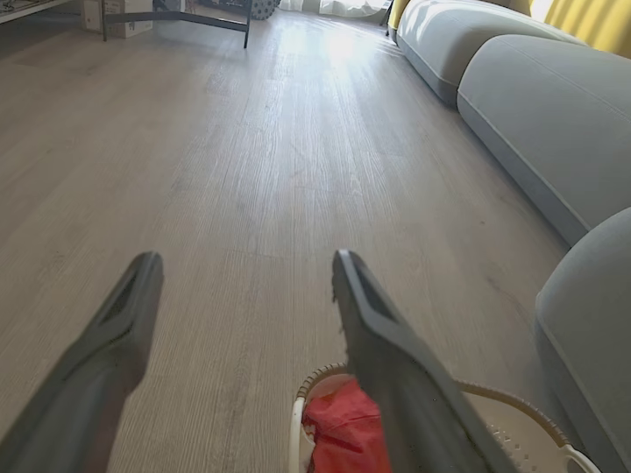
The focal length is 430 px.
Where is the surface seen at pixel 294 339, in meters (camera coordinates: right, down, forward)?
(-0.038, 0.171, 0.726)

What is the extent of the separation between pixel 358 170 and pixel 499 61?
693mm

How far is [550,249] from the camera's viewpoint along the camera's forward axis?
1136 mm

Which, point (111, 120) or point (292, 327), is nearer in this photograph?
point (292, 327)

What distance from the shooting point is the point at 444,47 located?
76.40 inches

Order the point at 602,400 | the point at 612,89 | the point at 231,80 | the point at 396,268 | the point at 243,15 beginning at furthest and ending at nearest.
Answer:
the point at 243,15 > the point at 231,80 > the point at 612,89 > the point at 396,268 > the point at 602,400

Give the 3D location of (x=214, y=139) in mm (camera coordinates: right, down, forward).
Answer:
(-314, -299, 1286)

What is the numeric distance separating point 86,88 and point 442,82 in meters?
1.484

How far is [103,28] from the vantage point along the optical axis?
6.301 feet

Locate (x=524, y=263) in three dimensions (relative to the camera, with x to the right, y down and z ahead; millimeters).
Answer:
(477, 60, 1058)

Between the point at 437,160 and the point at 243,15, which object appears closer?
the point at 437,160

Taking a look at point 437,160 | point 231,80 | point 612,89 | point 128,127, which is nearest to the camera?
point 612,89

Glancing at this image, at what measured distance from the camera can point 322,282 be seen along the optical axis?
856mm

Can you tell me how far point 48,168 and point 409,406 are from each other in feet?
3.768

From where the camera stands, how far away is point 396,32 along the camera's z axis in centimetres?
290.4

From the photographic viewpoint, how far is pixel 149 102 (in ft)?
4.732

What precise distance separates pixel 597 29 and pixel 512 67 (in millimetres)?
839

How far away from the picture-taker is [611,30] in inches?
73.17

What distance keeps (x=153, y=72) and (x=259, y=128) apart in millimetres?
660

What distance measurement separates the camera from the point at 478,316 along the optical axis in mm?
872

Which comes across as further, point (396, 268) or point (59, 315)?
point (396, 268)

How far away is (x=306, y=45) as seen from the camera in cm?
260.2

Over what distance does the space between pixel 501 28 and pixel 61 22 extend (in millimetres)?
2226
